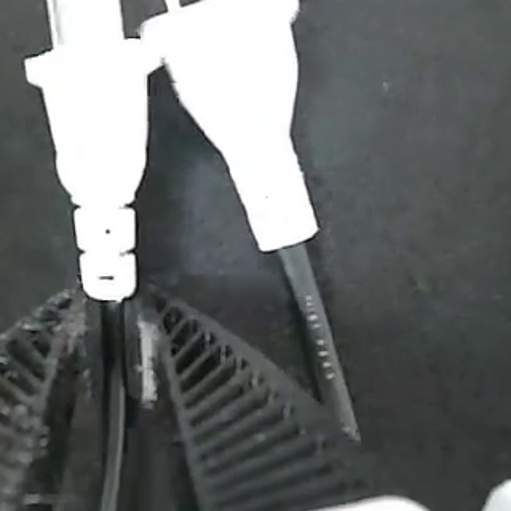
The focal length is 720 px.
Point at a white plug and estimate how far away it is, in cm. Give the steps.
Location: (227, 47)
Edges: (182, 102), (292, 40)
Size in pixels = sqrt((292 - 182)**2 + (102 - 40)**2) = 126 px
Physical size ~ 2.1 cm
Distance from the camera = focal length * physical size / size in pixels = 720 * 2.1 / 126 = 12.0 cm
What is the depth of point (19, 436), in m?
0.09
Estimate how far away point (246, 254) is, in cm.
12.6
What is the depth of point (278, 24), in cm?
11.8
